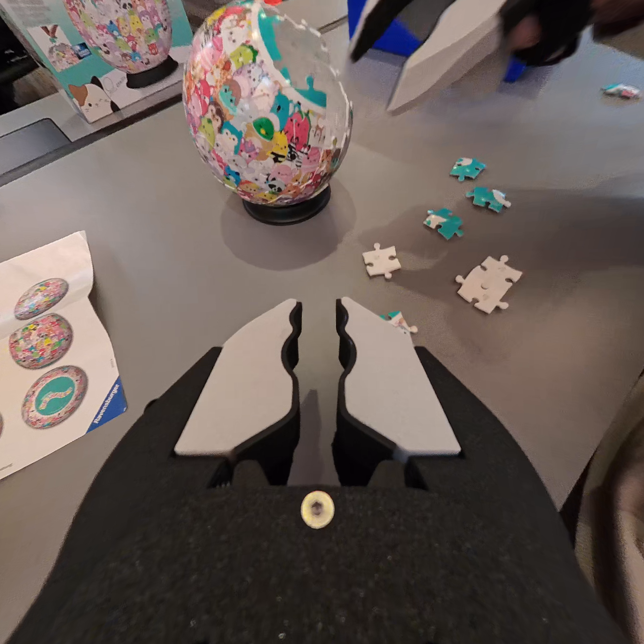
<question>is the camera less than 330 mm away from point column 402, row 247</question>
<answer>yes</answer>
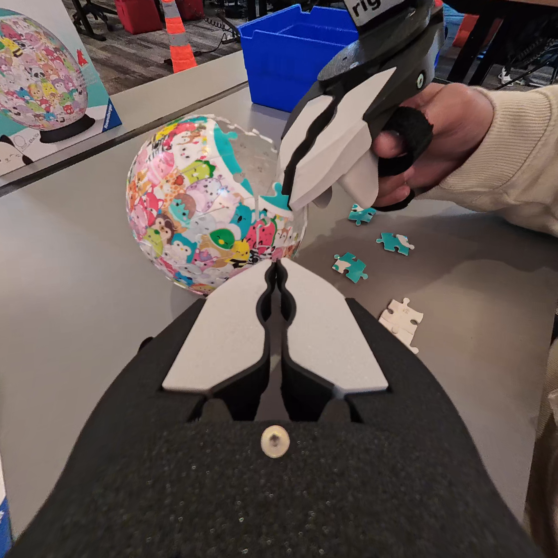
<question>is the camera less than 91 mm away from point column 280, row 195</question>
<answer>no</answer>
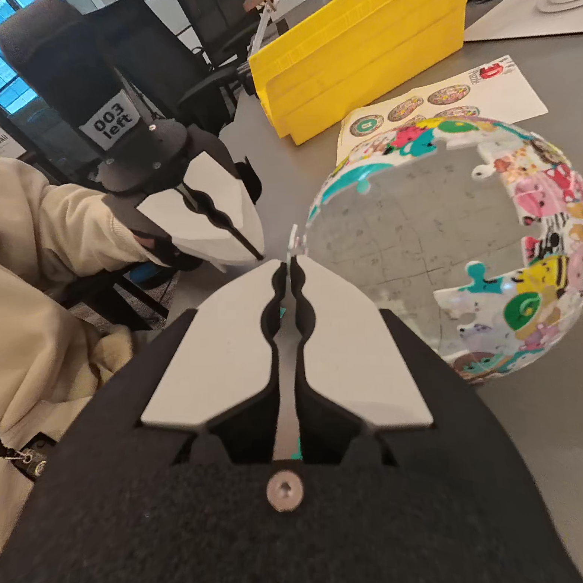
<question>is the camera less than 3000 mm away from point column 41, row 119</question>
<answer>no</answer>
